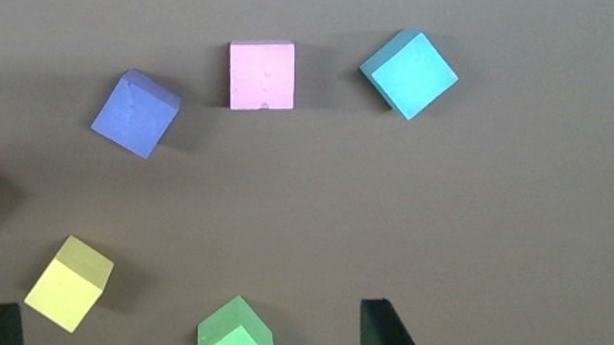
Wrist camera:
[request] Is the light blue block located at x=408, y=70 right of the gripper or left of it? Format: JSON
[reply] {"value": "right"}
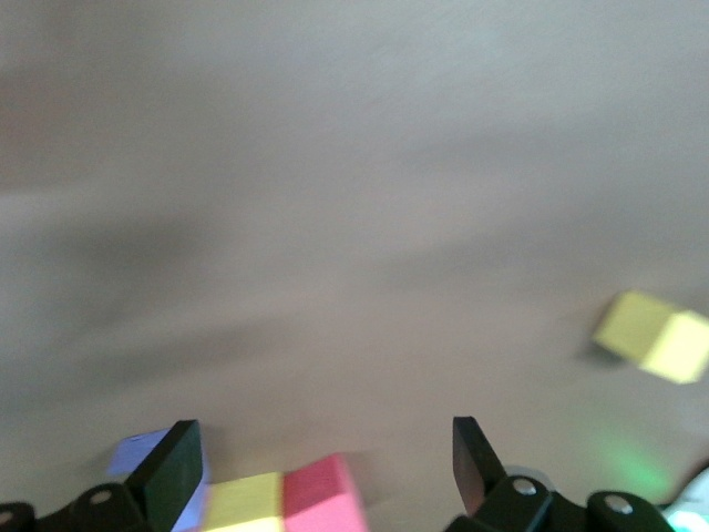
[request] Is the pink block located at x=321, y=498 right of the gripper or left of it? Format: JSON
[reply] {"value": "left"}
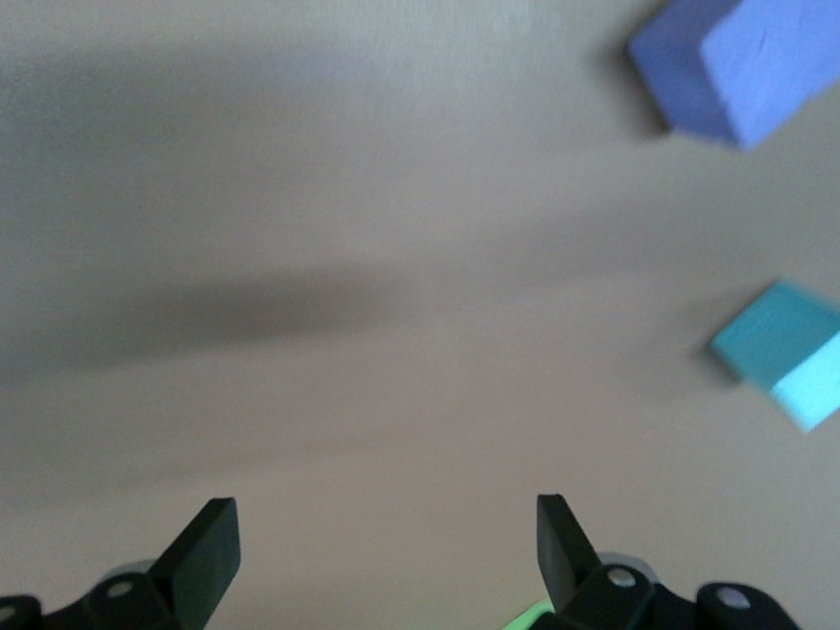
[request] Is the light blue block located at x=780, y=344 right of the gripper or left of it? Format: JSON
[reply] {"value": "right"}
